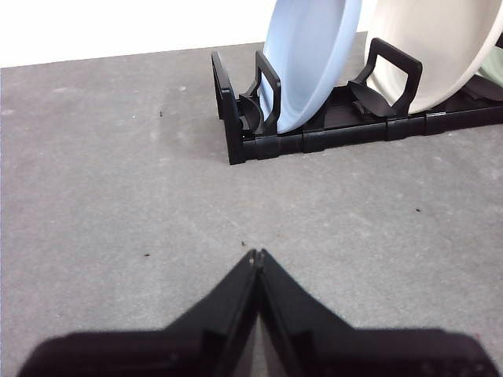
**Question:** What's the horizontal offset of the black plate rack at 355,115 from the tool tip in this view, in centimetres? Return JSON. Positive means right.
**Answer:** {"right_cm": 11.5}

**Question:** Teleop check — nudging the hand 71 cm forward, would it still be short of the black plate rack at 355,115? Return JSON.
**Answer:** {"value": false}

